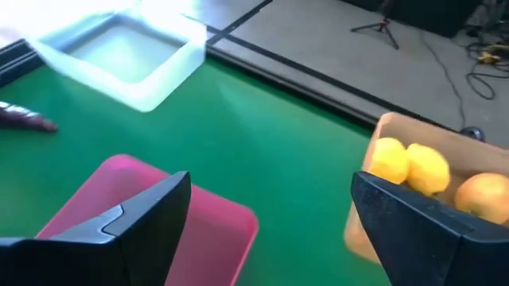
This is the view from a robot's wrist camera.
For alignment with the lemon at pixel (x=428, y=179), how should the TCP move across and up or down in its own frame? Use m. 0.211 m to the right, then 0.102 m down
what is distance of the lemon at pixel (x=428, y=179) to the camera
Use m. About 0.326 m
